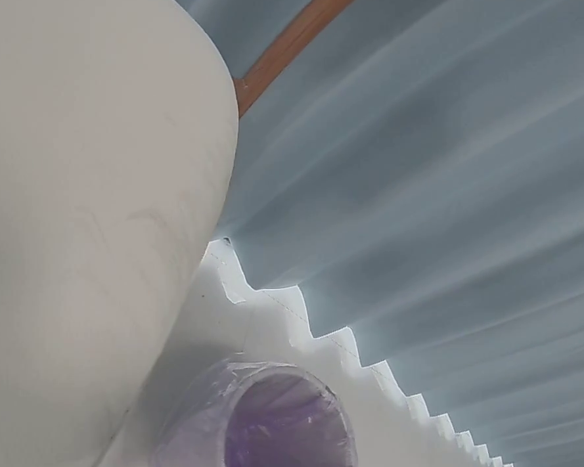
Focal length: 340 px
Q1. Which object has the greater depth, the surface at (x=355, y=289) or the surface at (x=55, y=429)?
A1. the surface at (x=355, y=289)

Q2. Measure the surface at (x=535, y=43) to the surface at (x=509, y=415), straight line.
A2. 1144 mm

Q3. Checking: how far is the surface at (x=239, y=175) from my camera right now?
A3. 550 mm

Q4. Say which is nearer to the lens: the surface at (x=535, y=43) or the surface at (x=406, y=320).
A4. the surface at (x=535, y=43)

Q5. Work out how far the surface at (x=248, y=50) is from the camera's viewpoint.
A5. 516 mm

